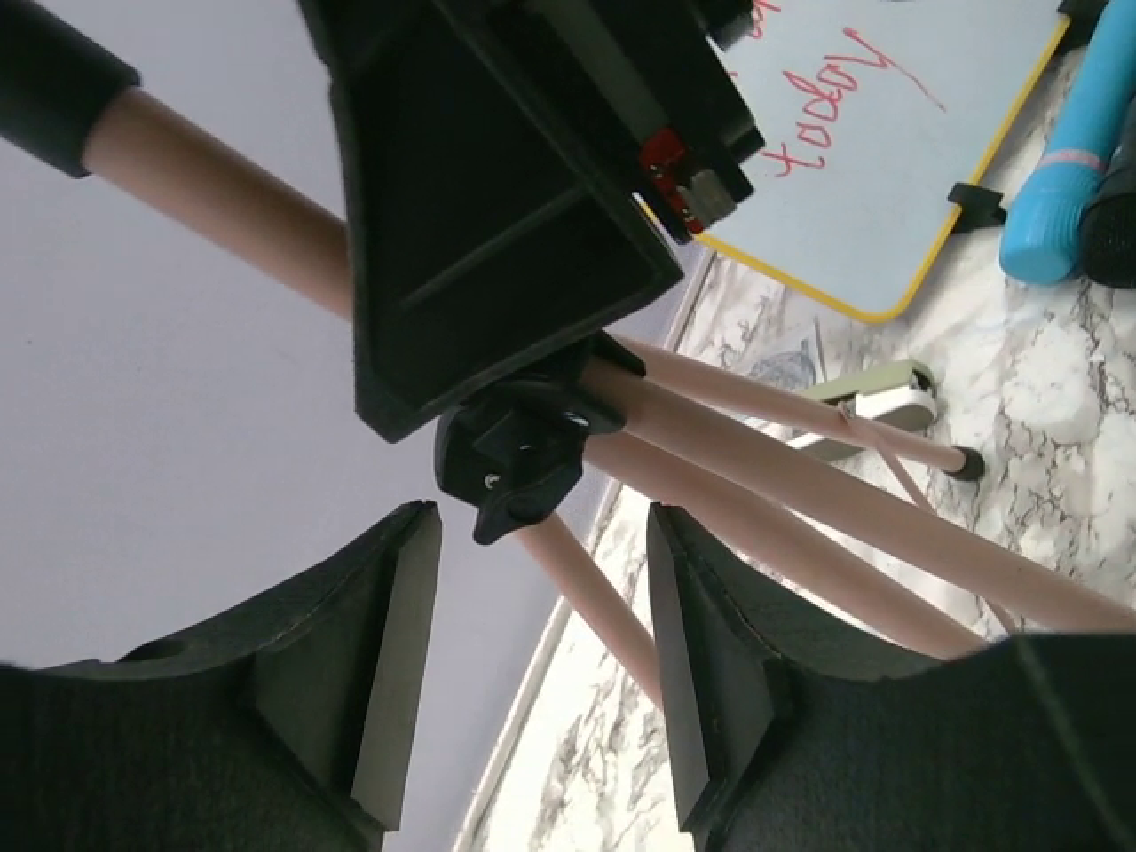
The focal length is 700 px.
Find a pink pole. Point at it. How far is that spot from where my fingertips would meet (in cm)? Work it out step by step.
Where the fingertips would meet: at (542, 522), depth: about 14.9 cm
Pink pole: at (664, 418), depth: about 15.5 cm
Forward = object depth - fingertip depth = 15.5 - 14.9 = 0.6 cm
Right of the fingertips: about 2.7 cm
Down from the fingertips: about -2.3 cm
Straight-line distance = sqrt(forward^2 + right^2 + down^2) = sqrt(0.6^2 + 2.7^2 + (-2.3)^2) = 3.6 cm
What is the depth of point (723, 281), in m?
0.714
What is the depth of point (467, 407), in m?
0.160
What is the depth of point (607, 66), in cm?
10.6
